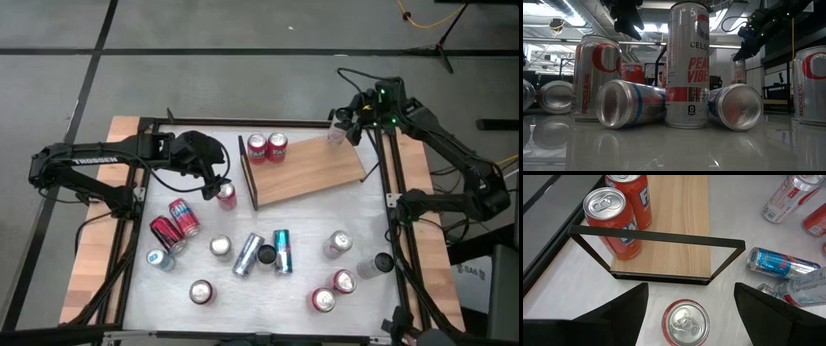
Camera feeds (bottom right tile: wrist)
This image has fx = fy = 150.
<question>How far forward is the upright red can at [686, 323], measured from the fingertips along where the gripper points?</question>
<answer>about 5.6 cm</answer>
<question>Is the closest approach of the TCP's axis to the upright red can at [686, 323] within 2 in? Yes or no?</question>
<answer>no</answer>
